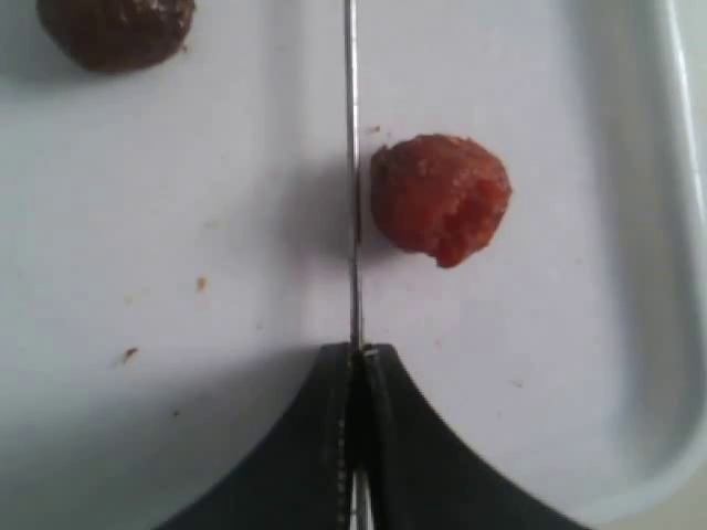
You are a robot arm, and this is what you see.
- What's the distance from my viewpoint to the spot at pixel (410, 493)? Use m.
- 0.065 metres
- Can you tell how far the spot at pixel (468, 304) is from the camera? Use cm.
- 12.3 centimetres
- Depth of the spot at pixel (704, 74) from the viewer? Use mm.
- 120 millimetres
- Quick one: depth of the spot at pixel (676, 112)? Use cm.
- 12.0 centimetres
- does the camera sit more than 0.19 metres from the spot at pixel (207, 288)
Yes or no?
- no
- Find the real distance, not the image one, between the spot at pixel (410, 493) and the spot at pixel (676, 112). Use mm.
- 102 millimetres
